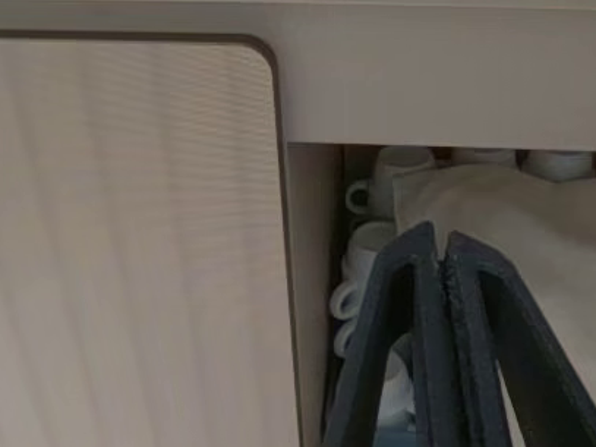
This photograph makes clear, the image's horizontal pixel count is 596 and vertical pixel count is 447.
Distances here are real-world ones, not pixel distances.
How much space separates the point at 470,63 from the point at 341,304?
363 millimetres

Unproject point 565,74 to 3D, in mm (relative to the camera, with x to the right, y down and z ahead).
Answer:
(157, -87, 560)

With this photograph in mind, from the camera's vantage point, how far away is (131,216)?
64.3 centimetres

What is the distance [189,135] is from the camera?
602 mm

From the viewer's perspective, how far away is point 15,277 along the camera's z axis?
0.688 metres

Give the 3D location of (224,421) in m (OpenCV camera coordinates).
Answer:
(-0.057, 0.154, 0.742)

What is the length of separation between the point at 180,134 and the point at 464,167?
373 mm

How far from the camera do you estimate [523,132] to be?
1.923 ft

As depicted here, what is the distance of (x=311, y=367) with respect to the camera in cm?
79.0

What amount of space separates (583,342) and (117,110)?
0.443m

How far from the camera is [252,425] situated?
739mm

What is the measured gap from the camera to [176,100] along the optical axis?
590 millimetres

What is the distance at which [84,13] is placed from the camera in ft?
1.885

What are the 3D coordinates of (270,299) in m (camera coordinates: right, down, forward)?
(-0.019, 0.053, 0.665)

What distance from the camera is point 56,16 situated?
0.578m
